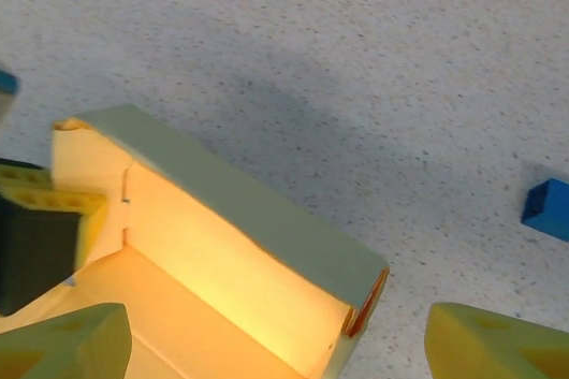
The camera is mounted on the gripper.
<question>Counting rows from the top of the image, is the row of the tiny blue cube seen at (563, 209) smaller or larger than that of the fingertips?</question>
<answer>The row number is smaller for the tiny blue cube seen at (563, 209).</answer>
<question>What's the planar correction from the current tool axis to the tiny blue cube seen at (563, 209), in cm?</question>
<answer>Move the gripper 21.7 centimetres to the right and 9.5 centimetres down.</answer>
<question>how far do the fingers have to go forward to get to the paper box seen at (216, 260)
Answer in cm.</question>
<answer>Approximately 11.5 centimetres.</answer>
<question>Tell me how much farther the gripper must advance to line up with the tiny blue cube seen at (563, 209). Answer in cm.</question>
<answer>20.0 centimetres.</answer>
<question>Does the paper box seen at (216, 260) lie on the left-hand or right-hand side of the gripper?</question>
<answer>Left for the paper box seen at (216, 260).</answer>
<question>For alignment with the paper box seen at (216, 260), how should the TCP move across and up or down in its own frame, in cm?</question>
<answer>The in-plane displacement from the gripper axis to the paper box seen at (216, 260) amounts to 3.2 centimetres to the left and 7.5 centimetres down.</answer>
